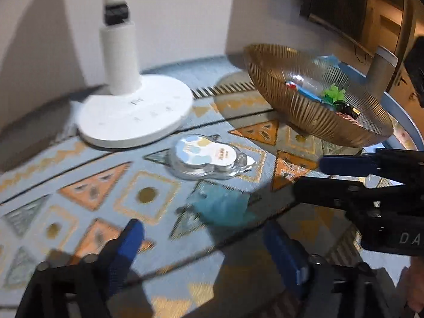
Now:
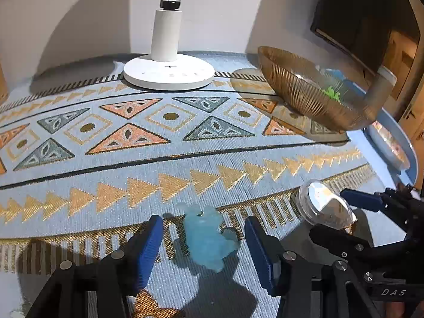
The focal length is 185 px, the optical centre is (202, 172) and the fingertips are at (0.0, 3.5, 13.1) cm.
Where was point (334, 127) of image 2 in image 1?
[346, 144]
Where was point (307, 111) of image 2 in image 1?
[314, 131]
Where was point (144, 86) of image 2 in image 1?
[105, 145]
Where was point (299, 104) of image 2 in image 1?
[304, 123]
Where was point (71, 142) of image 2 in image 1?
[43, 254]
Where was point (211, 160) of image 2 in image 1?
[212, 262]
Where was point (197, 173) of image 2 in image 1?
[198, 288]
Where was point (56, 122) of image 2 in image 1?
[21, 220]
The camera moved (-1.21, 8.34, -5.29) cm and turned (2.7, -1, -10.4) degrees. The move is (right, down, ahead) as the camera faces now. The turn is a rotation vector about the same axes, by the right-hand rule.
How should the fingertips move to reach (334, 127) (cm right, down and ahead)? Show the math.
Same point in image 1: (346, 144)
Lens distortion: too large to triangulate
Depth by eye ≈ 24.3 cm
Right of the camera ≈ 21.9 cm
Down from the camera ≈ -7.4 cm
From the fingertips = (right, down, depth) - fingertips = (21.9, -7.4, 24.3) - (0.0, 3.5, 13.1) = (21.9, -10.9, 11.2) cm
Between the fingers? no
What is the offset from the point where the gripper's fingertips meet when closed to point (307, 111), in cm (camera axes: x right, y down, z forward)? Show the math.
Same point in image 1: (314, 131)
Lens distortion: too large to triangulate
Depth by eye ≈ 23.6 cm
Right of the camera ≈ 15.8 cm
Down from the camera ≈ -9.1 cm
From the fingertips = (right, down, depth) - fingertips = (15.8, -9.1, 23.6) - (0.0, 3.5, 13.1) = (15.8, -12.6, 10.5) cm
Between the fingers? no
